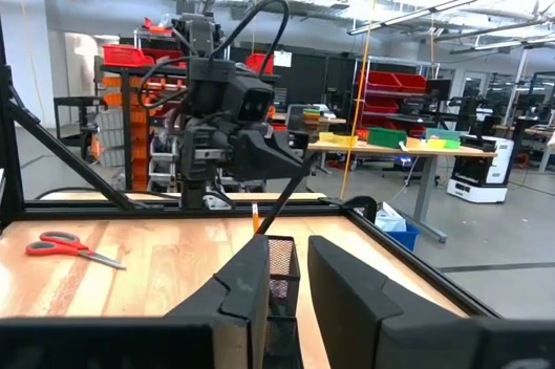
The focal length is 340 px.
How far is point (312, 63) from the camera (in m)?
4.098
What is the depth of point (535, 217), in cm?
348.1
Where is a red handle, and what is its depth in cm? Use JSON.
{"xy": [41, 247], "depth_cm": 55.9}
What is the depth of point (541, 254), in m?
2.634
